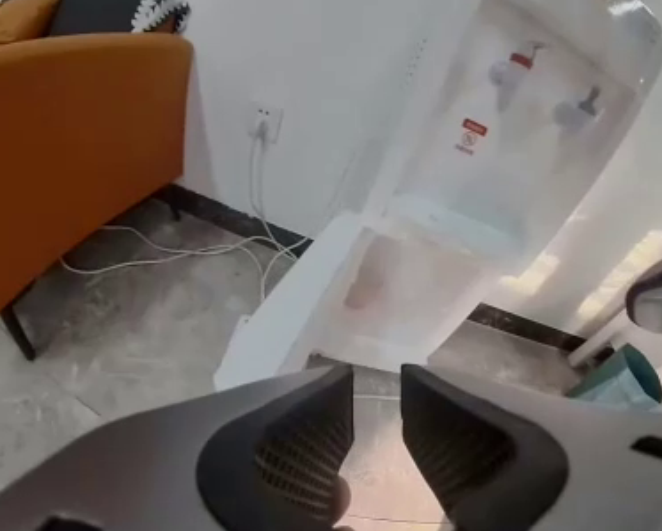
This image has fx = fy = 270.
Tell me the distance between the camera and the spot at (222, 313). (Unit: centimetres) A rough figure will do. 66 centimeters
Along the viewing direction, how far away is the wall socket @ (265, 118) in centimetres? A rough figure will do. 60 centimeters
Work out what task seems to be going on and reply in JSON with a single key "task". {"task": "possibly approaching or using the water dispenser; the exact task is unclear"}
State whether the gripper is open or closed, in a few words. Open, with a gap between the jaws
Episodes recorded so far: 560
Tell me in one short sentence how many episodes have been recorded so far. So far, 560 episodes have been recorded.
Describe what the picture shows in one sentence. A gripper with two dark jaws faces a white water dispenser standing against a white wall, with an orange seat on the left, a plugged-in wall socket, white cables on the grey floor and a teal bin on the right.
